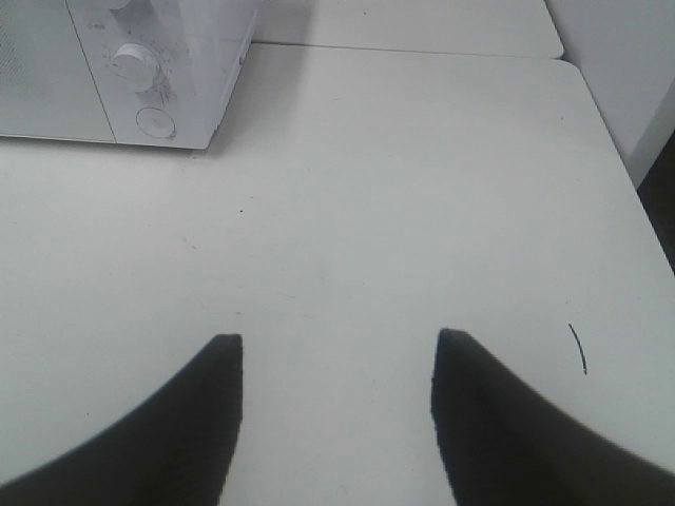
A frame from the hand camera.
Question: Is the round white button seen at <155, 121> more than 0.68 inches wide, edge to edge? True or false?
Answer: true

